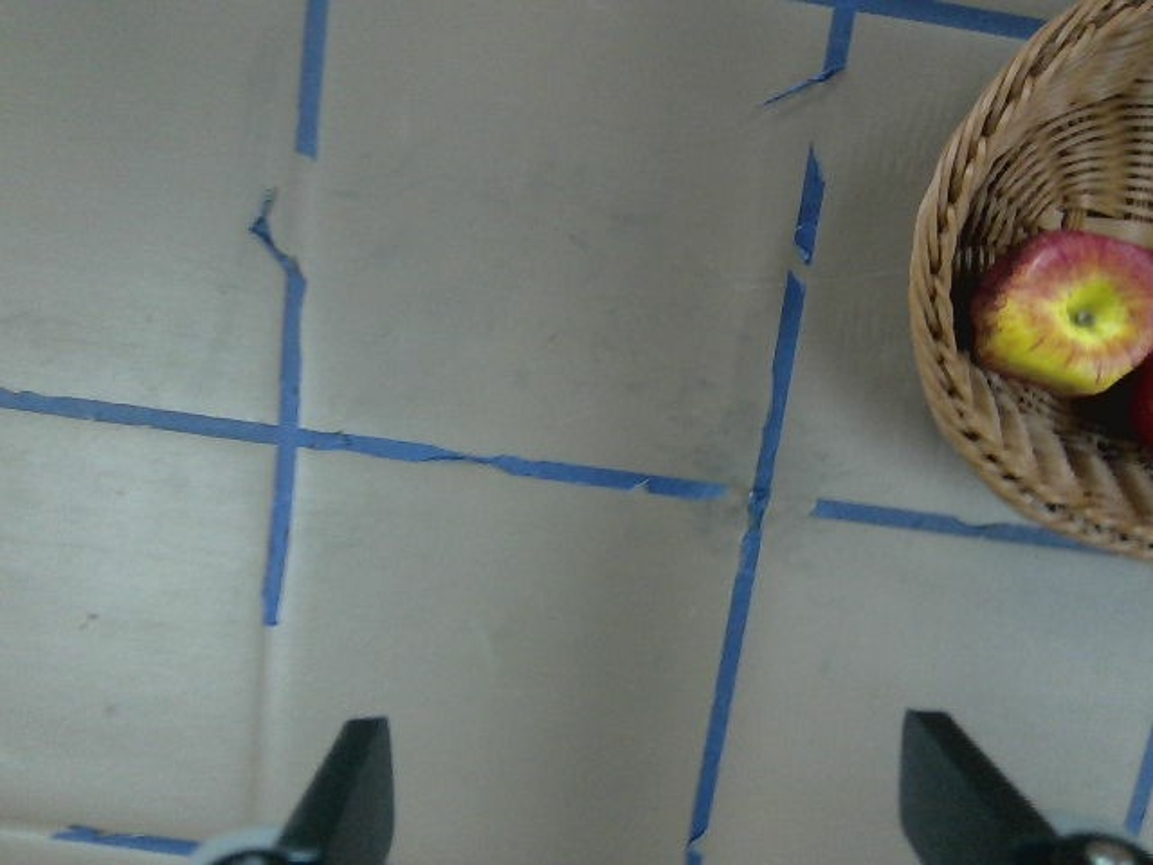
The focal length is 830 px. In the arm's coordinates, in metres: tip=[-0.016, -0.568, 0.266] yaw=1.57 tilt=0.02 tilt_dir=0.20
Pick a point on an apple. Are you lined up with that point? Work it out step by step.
Apple: at (1063, 307)
Where the gripper would land: (604, 489)
Gap right in the image ≈ 0.196 m
Gap up in the image ≈ 0.086 m
Image right, in the arm's axes = (cos(yaw), sin(yaw)) = (cos(1.57), sin(1.57)) = (0.001, 1.000)
Image up, in the arm's axes = (-sin(yaw), cos(yaw)) = (-1.000, 0.001)
Move = gap right * image right + gap up * image up = 0.196 * (0.001, 1.000) + 0.086 * (-1.000, 0.001) = (-0.086, 0.196) m
Target = tip + move = (-0.016, -0.568) + (-0.086, 0.196) = (-0.102, -0.372) m
Length of the move = sqrt((-0.086)^2 + 0.196^2) = 0.214 m
Lined up (within 0.02 m)? 0.214 >= 0.02, so no
